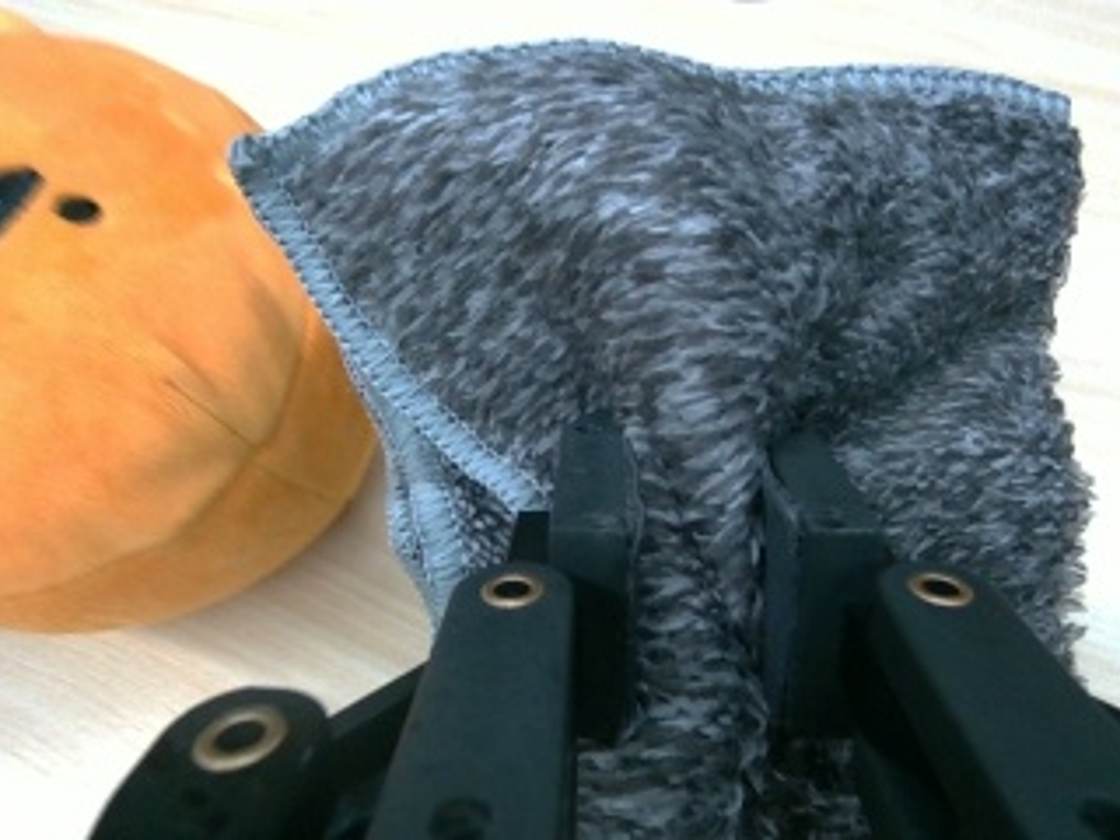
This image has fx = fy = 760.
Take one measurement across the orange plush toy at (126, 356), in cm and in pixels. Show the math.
Real size ≈ 12.6 cm
Edge pixels: (126, 50), (126, 624)
Size in the image = 624 − 50 = 574 px
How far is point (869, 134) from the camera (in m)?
0.11
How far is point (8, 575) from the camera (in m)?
0.14
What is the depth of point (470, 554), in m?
0.09
